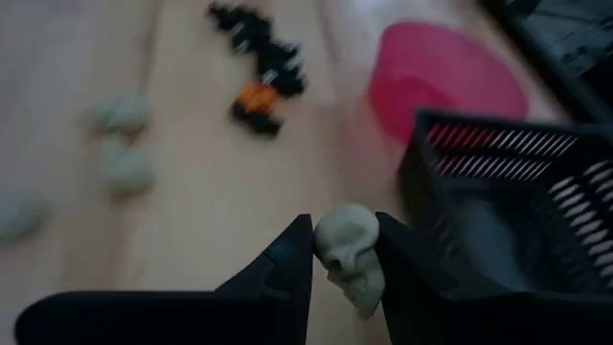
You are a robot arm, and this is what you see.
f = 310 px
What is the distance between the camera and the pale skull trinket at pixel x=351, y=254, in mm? 98
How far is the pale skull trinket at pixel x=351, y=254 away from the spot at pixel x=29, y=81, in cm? 21.6
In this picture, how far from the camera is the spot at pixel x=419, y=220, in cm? 17.4
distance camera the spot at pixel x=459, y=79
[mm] 274
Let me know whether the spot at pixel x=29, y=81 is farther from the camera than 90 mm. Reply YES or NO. YES
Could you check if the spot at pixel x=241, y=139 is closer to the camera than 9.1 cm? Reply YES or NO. NO
